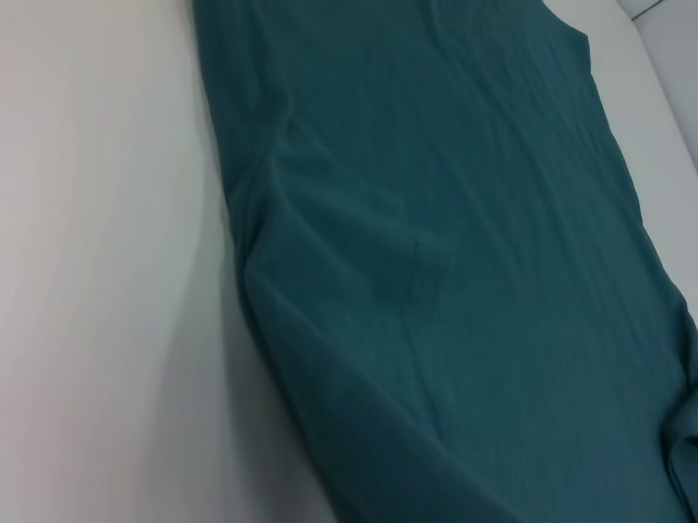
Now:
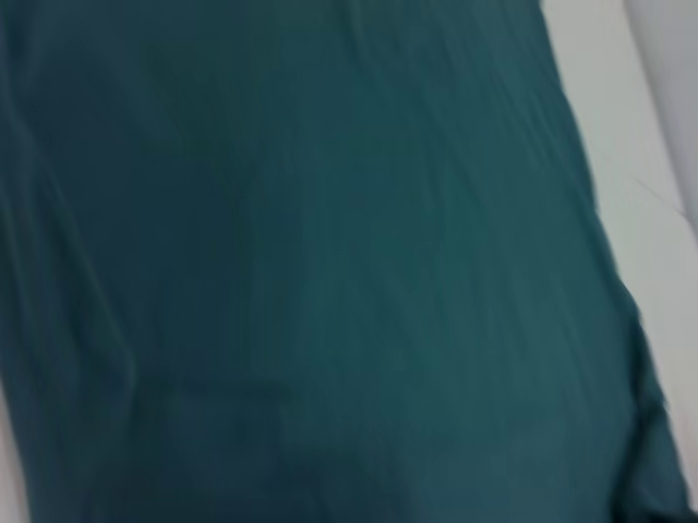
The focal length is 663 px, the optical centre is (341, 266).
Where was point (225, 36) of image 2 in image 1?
[373, 109]
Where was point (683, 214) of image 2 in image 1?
out of view
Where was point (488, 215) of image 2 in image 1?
[577, 279]
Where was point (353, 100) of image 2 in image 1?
[465, 169]
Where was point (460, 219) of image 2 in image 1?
[555, 278]
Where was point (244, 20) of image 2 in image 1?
[385, 99]
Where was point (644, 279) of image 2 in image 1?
out of view
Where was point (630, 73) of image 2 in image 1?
[680, 184]
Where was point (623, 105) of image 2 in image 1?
[677, 209]
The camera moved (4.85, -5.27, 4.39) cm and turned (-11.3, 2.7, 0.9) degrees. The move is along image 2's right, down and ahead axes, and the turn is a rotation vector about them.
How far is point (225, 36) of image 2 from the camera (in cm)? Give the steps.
Match in image 1: (373, 109)
Lens distortion: small
Without the rotation = (373, 109) rotated by (11.3, -2.7, -0.9) degrees = (339, -38)
Shift in x = 339 - 225 = 114 px
Pixels from centre = 339 - 341 = -2 px
Depth = (focal length · move right - pixels from centre · move ahead) / shift = (663 · 4.85 - (-2) · 4.39) / 114 = (3215.55 - (-8.78)) / 114 = 3224.33 / 114 = 28.3 cm
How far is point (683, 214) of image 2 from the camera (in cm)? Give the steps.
Match in image 1: out of view, so can't triangulate
Depth ≈ 80.3 cm
